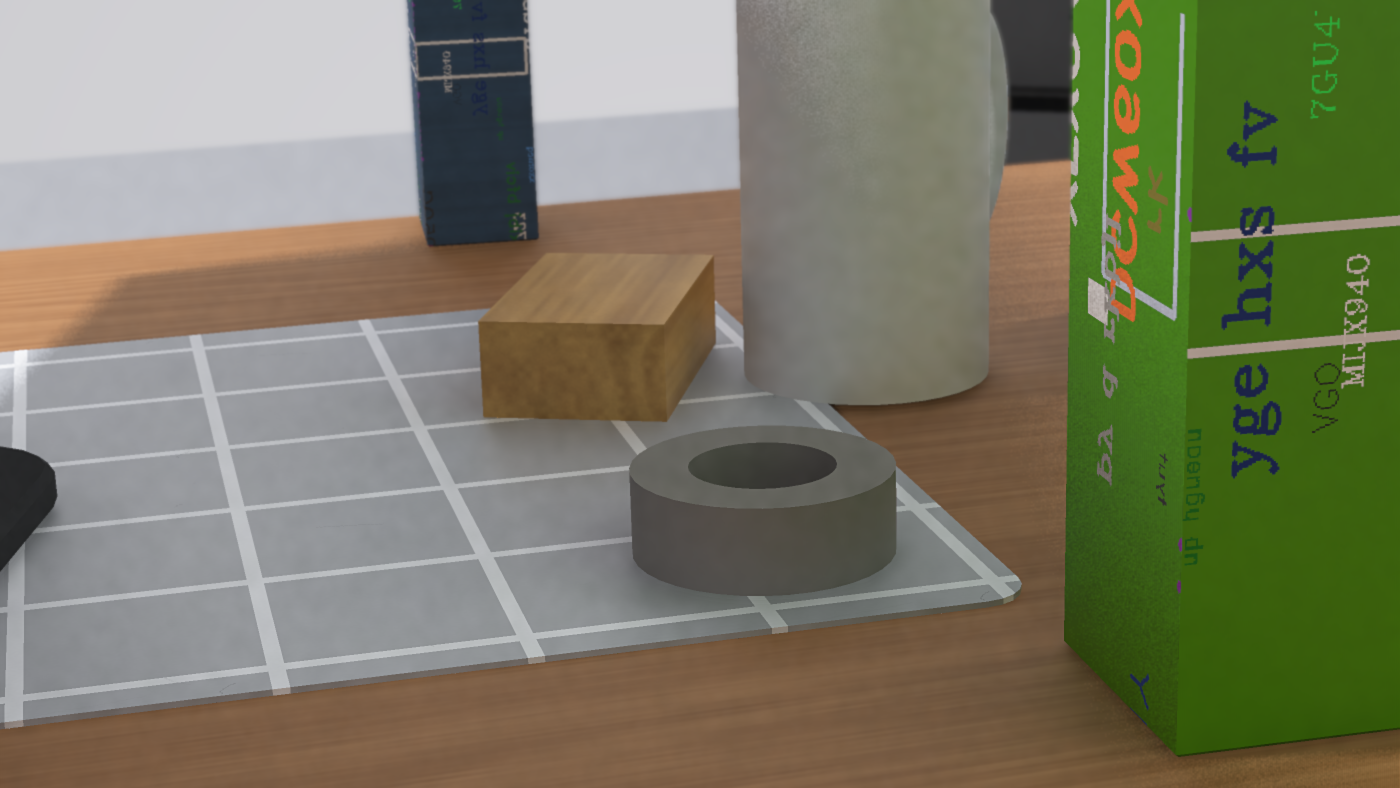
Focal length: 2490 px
Input: Now find how far the block at (598, 337) is from the mug at (868, 195). A rough figure will do. Answer in a sentence.
Output: My estimate is 3 inches.
Input: The surface at (1326, 101) — depth? A rough figure will do. Tell me briefly.
Output: Depth: 16 inches.
Input: At what distance from the camera does the block at (598, 337) appear? A rough figure will do. Tell me briefly.
Output: 25 inches or so.
Input: distance camera the mug at (868, 195)
A rough figure will do. Tell me briefly.
Output: Roughly 25 inches from the viewpoint.
Input: Is the gap between the camera and the surface at (1044, 107) smaller than 250 inches? Yes or no?
Output: yes
Input: Based on this photo, what's the distance between the surface at (962, 663) and the surface at (1044, 107)? A rough figure will do. Tell me briefly.
Output: roughly 89 inches
